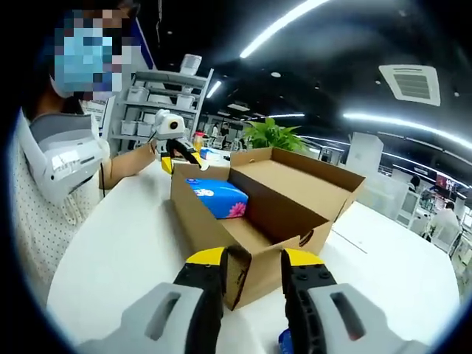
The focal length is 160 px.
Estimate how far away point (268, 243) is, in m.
0.255
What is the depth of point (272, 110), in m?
4.930
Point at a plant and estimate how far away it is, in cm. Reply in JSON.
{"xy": [273, 136], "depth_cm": 80.6}
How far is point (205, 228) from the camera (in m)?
0.160
